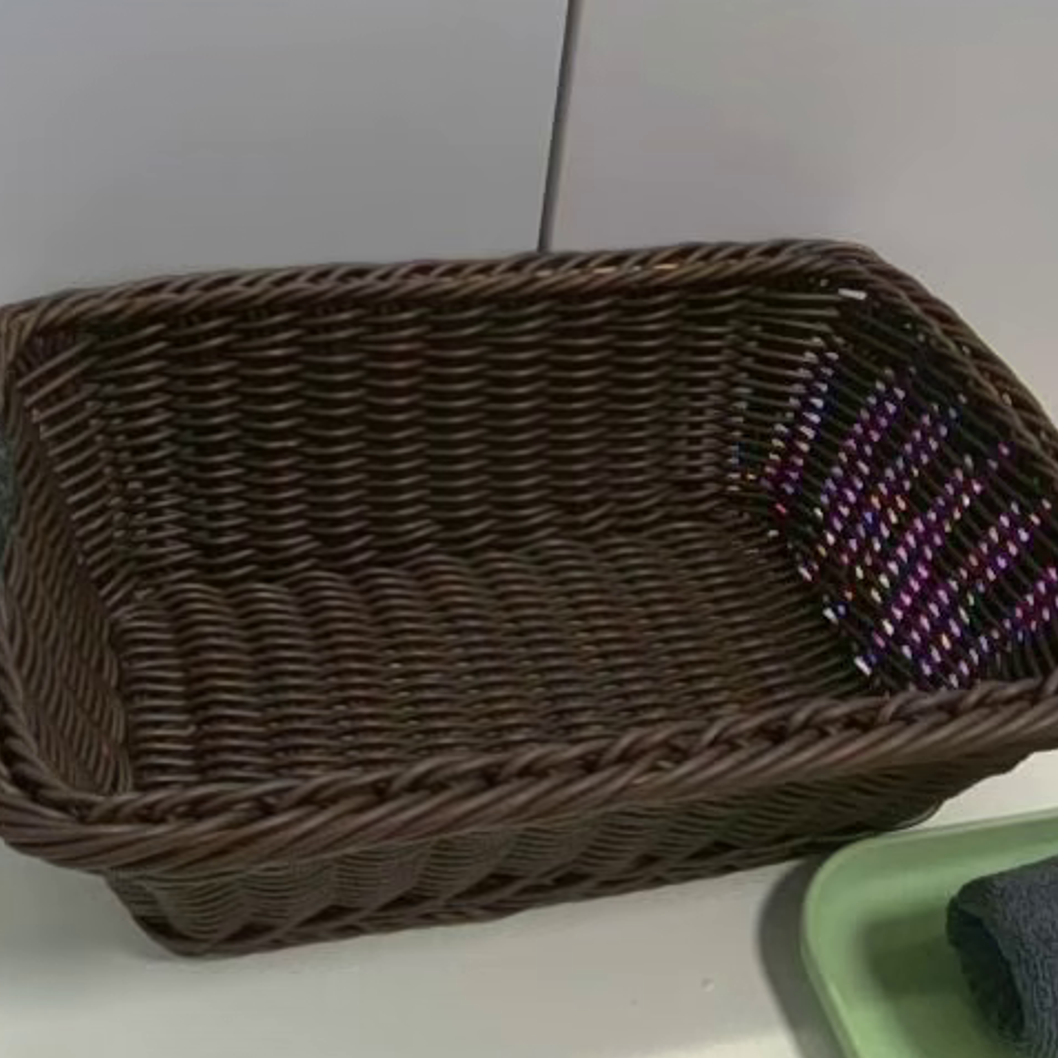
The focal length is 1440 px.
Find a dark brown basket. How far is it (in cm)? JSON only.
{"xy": [544, 591], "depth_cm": 47.0}
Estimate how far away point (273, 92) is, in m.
0.397
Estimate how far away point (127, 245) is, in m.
0.418
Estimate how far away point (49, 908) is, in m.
0.380
